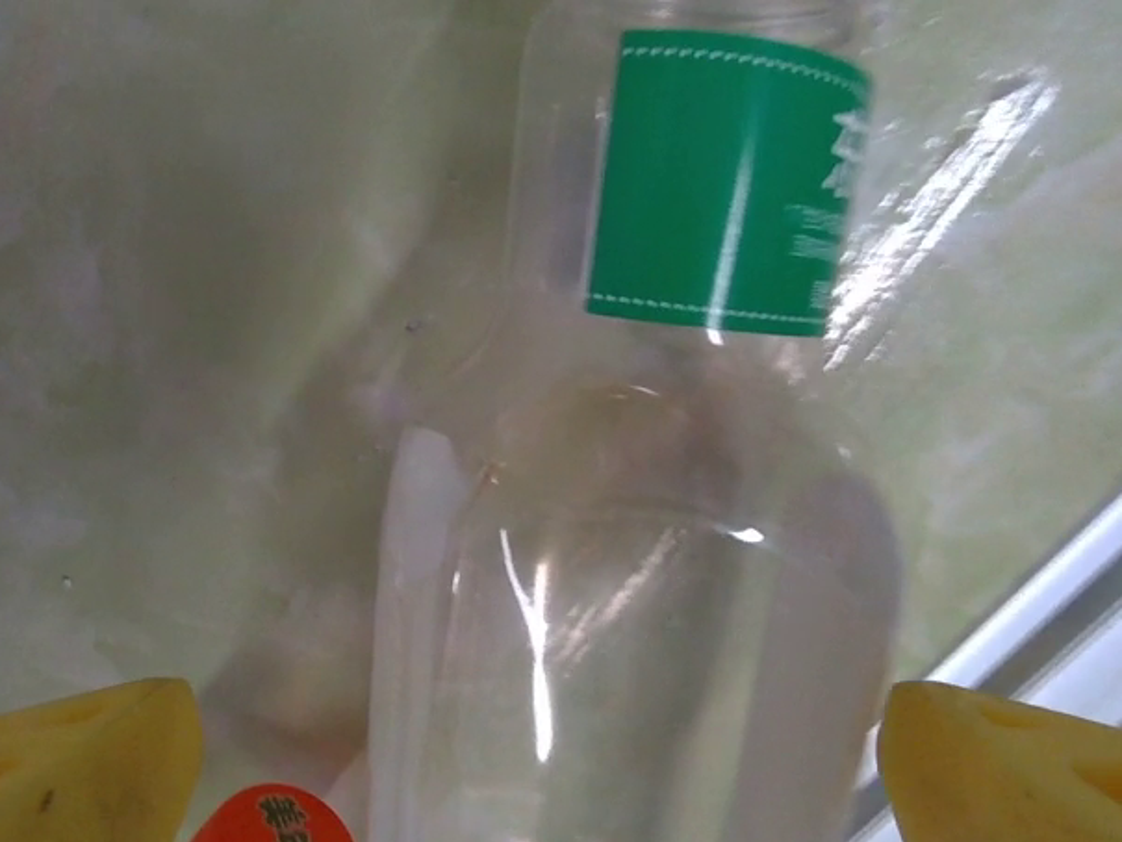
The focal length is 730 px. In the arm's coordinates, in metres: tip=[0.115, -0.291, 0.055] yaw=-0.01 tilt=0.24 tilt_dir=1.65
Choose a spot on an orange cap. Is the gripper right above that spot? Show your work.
Orange cap: pixel (275, 839)
Spot straight below the gripper: (543, 547)
Offset right in the image ≈ -0.045 m
Offset up in the image ≈ -0.045 m
Image right, in the arm's axes = (cos(yaw), sin(yaw)) = (cos(-0.01), sin(-0.01)) = (1.000, -0.010)
Image up, in the arm's axes = (-sin(yaw), cos(yaw)) = (0.010, 1.000)
Move = offset right · image right + offset up · image up = -0.045 · (1.000, -0.010) + (-0.045) · (0.010, 1.000) = (-0.045, -0.045) m
Target = tip + move = (0.115, -0.291) + (-0.045, -0.045) = (0.070, -0.336) m
Length of the move = √((-0.045)² + (-0.045)²) = 0.064 m
Lined up (within 0.02 m)? 0.064 ≥ 0.02, so no
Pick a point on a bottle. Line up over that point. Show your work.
Bottle: pixel (670, 574)
Spot straight below the gripper: (543, 547)
Offset right in the image ≈ 0.024 m
Offset up in the image ≈ -0.006 m
Image right, in the arm's axes = (cos(yaw), sin(yaw)) = (cos(-0.01), sin(-0.01)) = (1.000, -0.010)
Image up, in the arm's axes = (-sin(yaw), cos(yaw)) = (0.010, 1.000)
Move = offset right · image right + offset up · image up = 0.024 · (1.000, -0.010) + (-0.006) · (0.010, 1.000) = (0.024, -0.006) m
Target = tip + move = (0.115, -0.291) + (0.024, -0.006) = (0.139, -0.297) m
Length of the move = √(0.024² + (-0.006)²) = 0.025 m
Lined up before moving (within 0.02 m)? 0.025 ≥ 0.02, so no
